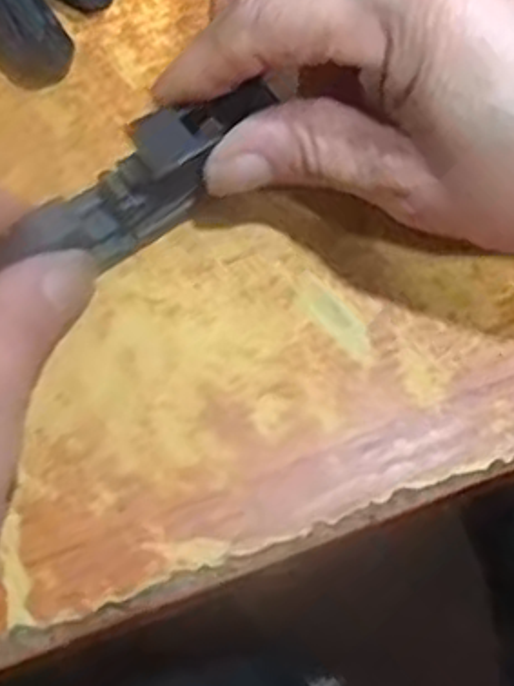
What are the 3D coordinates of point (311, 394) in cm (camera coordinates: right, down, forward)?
(1.4, 1.3, 26.9)

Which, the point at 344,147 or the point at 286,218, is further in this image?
the point at 286,218

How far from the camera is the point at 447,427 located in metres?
0.265

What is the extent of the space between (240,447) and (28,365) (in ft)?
0.189

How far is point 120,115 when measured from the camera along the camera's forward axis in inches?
11.66

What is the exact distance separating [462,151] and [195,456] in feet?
0.331

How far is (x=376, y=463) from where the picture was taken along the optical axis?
0.262 m

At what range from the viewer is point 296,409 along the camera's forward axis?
0.268 meters

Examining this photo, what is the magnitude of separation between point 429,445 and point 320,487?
0.095 ft

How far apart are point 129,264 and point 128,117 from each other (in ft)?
0.155

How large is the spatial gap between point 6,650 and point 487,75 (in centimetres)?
17.0

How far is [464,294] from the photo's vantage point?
27.8 centimetres

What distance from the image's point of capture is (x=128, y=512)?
26.0 cm

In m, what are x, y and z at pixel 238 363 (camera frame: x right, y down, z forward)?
(-0.005, 0.005, 0.272)

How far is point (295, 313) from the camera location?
0.276 meters

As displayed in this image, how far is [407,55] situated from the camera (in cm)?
21.6

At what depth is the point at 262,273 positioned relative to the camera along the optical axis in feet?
0.917

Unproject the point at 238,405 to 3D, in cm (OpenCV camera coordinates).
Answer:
(-0.5, 1.6, 26.8)

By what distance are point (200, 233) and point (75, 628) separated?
0.349ft

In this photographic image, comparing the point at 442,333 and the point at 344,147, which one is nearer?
the point at 344,147
